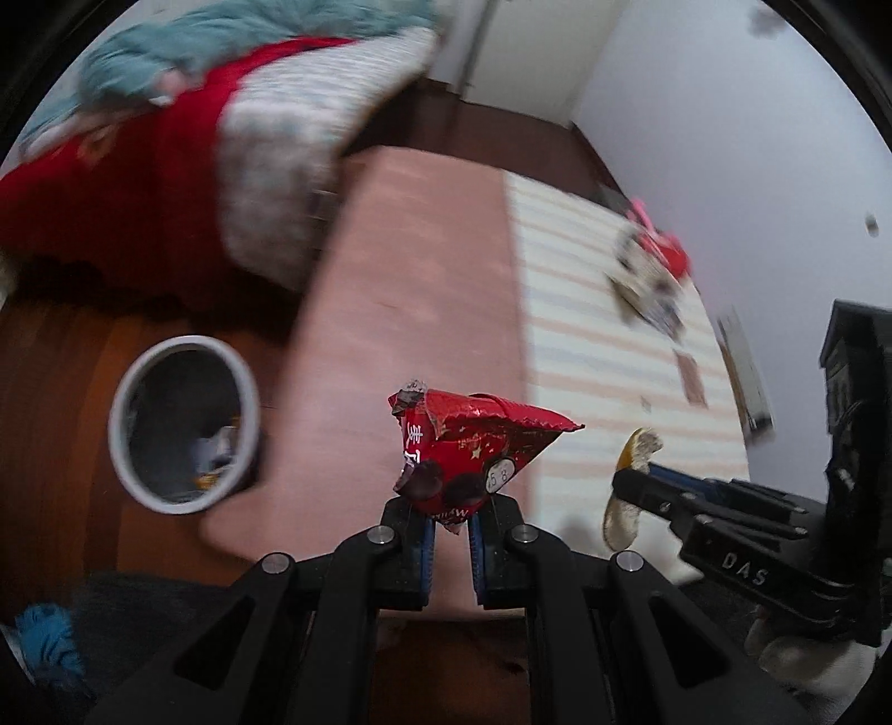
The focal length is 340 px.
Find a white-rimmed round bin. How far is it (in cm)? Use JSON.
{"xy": [184, 424], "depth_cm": 48.2}
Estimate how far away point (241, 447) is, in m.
0.358
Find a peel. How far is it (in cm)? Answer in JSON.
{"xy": [623, 525], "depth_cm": 19.1}
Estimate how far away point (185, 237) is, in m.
0.455
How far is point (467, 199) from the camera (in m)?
0.413
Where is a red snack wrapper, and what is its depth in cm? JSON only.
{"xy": [469, 452], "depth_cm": 8.9}
